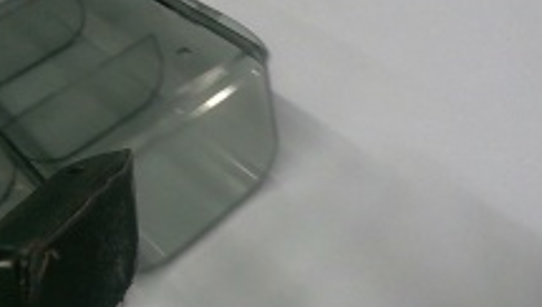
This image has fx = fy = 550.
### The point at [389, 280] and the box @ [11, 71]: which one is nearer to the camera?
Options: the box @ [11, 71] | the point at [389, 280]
the point at [389, 280]

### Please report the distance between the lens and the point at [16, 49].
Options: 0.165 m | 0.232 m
0.232 m

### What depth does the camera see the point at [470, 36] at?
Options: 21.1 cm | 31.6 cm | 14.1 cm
21.1 cm

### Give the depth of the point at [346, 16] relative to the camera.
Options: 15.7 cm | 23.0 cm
23.0 cm

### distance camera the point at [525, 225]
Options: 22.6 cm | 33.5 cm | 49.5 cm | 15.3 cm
15.3 cm

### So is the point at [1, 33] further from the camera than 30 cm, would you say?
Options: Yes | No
No

